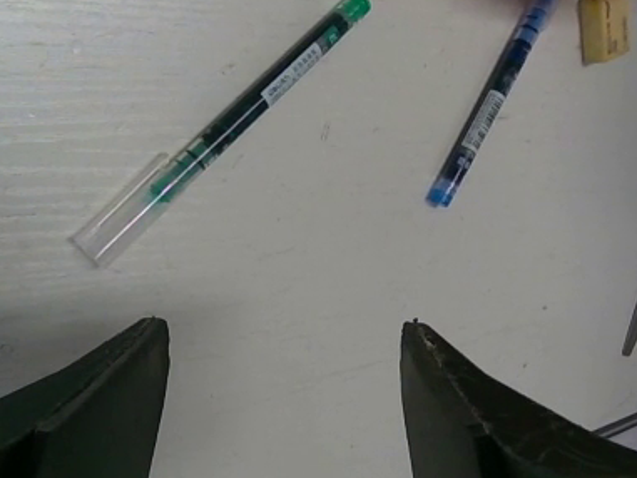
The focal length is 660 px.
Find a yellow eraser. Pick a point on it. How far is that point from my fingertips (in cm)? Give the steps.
Where the fingertips would meet: pixel (281, 336), depth ≈ 14.9 cm
Yellow eraser: pixel (606, 9), depth ≈ 32.0 cm
Ahead = object depth − fingertip depth = 32.0 − 14.9 = 17.1 cm
Right of the fingertips ≈ 15.3 cm
Down from the fingertips ≈ -14.1 cm
Distance = √(ahead² + right² + down²) = √(17.1² + 15.3² + (-14.1)²) = 26.9 cm
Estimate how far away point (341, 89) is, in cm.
26.3
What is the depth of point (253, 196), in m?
0.253
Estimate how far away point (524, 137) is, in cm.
32.9
